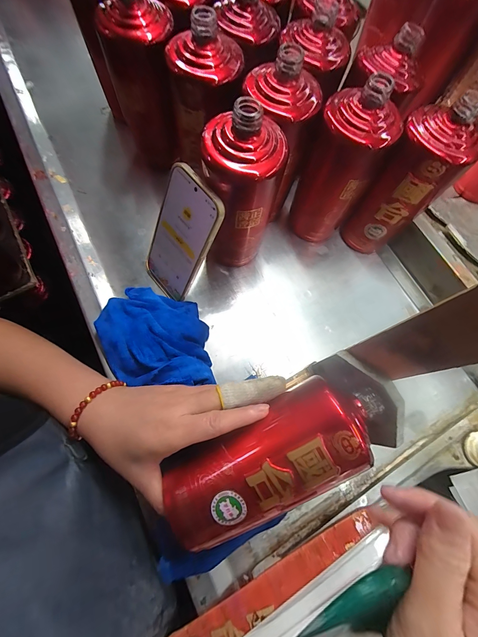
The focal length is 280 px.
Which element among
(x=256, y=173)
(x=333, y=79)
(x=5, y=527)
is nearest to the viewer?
(x=5, y=527)

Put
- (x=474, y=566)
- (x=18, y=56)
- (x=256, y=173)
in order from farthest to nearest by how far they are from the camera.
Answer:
(x=18, y=56), (x=256, y=173), (x=474, y=566)

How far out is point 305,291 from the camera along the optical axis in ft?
1.312

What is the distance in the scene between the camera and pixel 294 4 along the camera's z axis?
33.9 centimetres

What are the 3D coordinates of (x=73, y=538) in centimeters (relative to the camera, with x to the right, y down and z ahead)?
(-12.2, 16.2, 20.7)

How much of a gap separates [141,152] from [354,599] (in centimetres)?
52.6

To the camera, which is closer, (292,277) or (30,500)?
(30,500)

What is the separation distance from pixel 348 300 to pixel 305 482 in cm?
26.5

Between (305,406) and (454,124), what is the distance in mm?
304

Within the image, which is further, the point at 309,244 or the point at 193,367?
the point at 309,244

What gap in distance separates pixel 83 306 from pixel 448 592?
40.3 cm

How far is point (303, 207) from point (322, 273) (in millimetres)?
98

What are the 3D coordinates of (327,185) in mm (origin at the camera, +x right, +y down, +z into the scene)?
(107, -160, 330)

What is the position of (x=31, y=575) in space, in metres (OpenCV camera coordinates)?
(-0.131, 0.163, 0.178)

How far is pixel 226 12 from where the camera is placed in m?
0.305

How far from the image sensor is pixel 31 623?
16.7cm

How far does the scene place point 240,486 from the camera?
0.707 ft

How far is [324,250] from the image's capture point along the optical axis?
1.375 feet

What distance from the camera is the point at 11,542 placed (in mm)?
179

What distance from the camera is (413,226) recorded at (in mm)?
417

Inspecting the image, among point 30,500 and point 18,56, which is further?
point 18,56

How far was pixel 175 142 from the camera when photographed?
0.361 meters

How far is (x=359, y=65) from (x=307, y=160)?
0.112 meters
